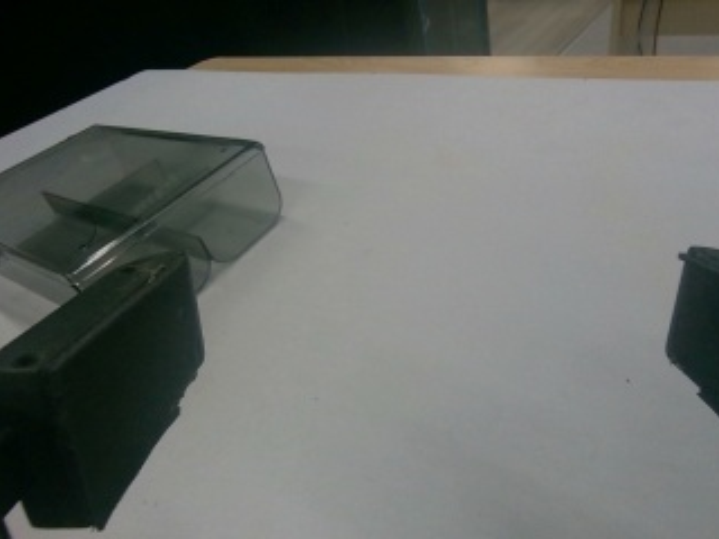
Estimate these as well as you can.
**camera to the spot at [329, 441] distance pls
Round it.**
18 cm

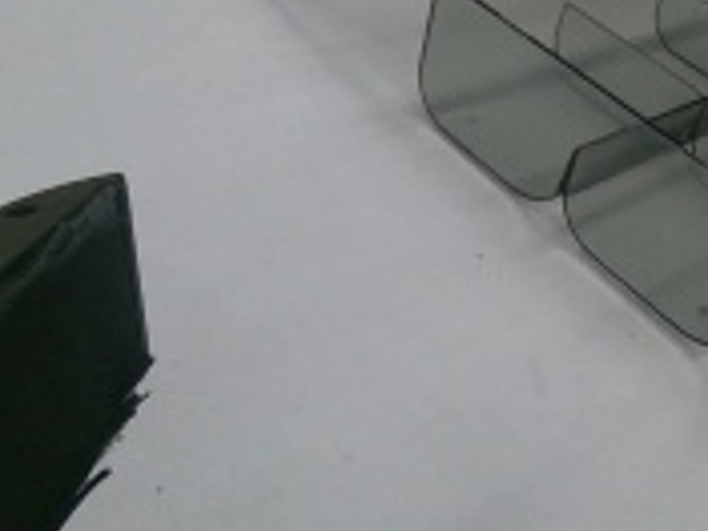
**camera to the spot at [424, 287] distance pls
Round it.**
21 cm

